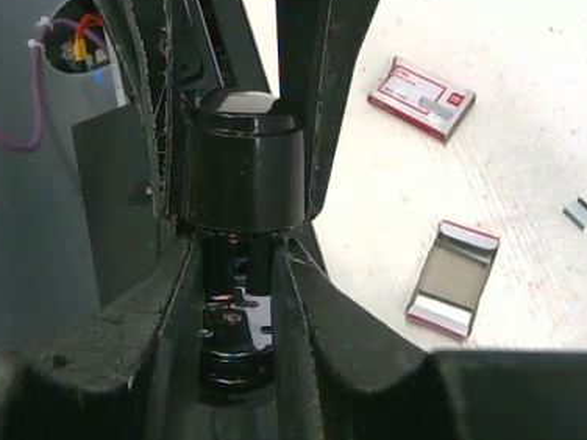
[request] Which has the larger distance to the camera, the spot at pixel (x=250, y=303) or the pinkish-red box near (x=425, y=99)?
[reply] the pinkish-red box near (x=425, y=99)
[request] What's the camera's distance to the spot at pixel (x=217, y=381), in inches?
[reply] Roughly 5.3 inches.
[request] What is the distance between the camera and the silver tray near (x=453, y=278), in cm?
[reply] Estimated at 41.2 centimetres.
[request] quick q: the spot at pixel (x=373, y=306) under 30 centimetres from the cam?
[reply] no
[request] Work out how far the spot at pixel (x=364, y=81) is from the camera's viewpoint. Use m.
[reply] Estimated at 0.475 metres.
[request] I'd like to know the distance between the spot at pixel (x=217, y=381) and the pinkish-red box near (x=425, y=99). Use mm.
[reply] Best guess: 355 millimetres.
